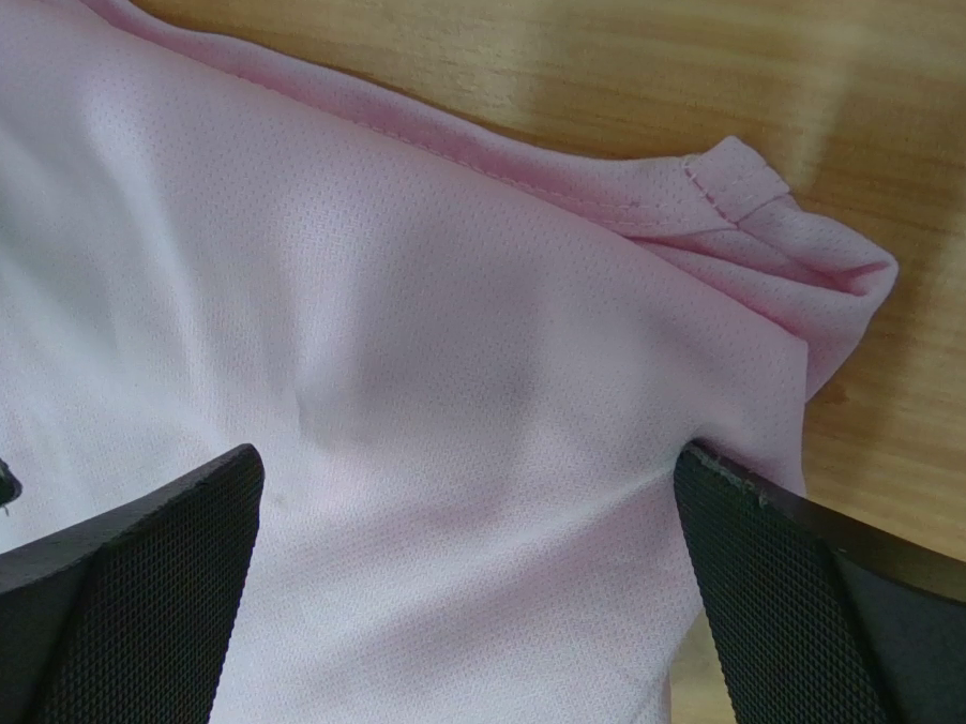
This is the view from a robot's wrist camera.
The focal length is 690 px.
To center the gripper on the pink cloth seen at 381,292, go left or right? left
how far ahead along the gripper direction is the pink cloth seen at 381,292 2.5 cm
